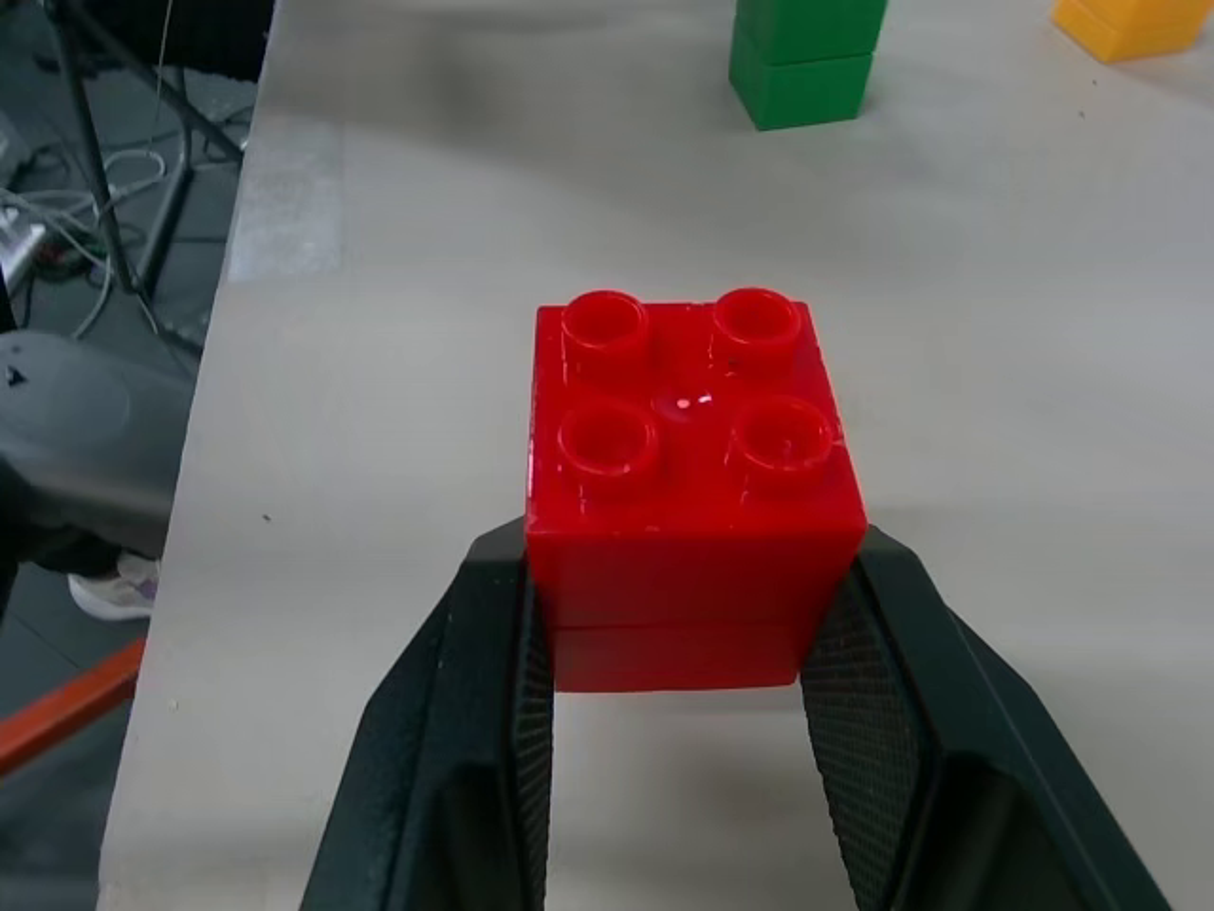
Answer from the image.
Width across the red cube located at 697,522, please. No need to be exact. Write numbers in words. Answer: Three centimetres.
Tell me the distance between the red cube located at 697,522 and the green cube located at 824,90. No need to be exact. Write numbers in words. Answer: Nineteen centimetres.
The green cube located at 824,90 or the red cube located at 697,522: which one is nearer the camera? Answer: The red cube.
What is the longest measurement of the red cube located at 697,522? No need to be exact. Write numbers in words. Answer: Four centimetres.
